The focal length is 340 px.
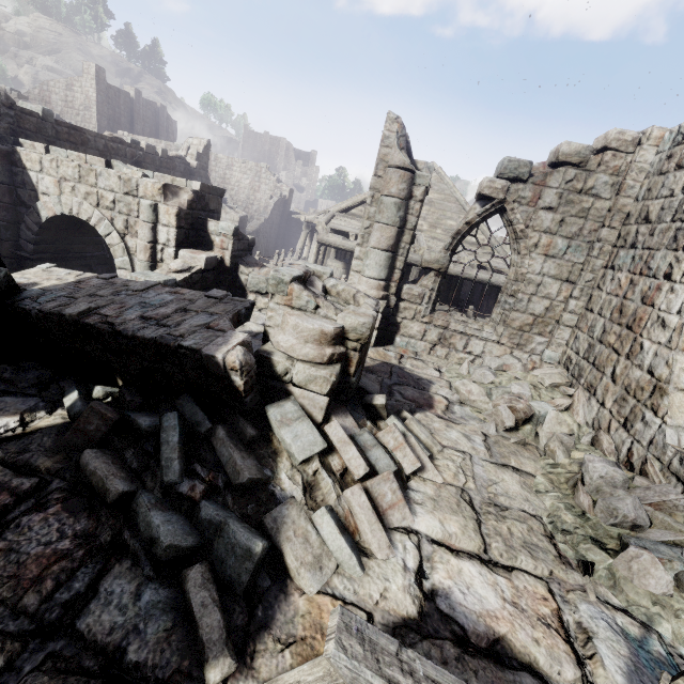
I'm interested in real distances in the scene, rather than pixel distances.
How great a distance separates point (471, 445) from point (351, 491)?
2.89 meters

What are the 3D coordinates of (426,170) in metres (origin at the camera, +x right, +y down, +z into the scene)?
(2.21, -4.47, 8.91)

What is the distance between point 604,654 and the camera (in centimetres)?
289

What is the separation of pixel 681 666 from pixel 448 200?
53.2 ft

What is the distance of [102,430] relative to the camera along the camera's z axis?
3.61 m

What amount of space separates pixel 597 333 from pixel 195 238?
1021cm

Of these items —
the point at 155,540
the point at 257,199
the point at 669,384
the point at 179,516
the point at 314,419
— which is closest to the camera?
the point at 155,540

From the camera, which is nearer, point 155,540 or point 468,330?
point 155,540

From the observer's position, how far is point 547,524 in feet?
13.8

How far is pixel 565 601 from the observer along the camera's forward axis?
3.28 m

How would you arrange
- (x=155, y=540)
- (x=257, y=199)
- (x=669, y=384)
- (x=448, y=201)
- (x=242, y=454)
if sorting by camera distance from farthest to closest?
(x=257, y=199), (x=448, y=201), (x=669, y=384), (x=242, y=454), (x=155, y=540)

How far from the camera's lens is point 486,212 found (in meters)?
8.23

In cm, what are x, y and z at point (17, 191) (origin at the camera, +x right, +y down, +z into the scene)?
(-897, -415, 946)

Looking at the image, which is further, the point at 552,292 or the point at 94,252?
the point at 94,252

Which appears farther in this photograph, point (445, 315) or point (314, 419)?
point (445, 315)

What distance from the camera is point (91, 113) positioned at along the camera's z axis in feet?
107

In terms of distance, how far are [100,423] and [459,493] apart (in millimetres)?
4254

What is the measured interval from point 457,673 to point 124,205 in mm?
10906

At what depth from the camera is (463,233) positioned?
8477 millimetres

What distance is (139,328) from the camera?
12.9ft

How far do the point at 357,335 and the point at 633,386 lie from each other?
4.99 metres

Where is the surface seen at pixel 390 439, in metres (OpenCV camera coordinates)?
(0.64, 1.28, 4.49)

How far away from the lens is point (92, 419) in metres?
3.61
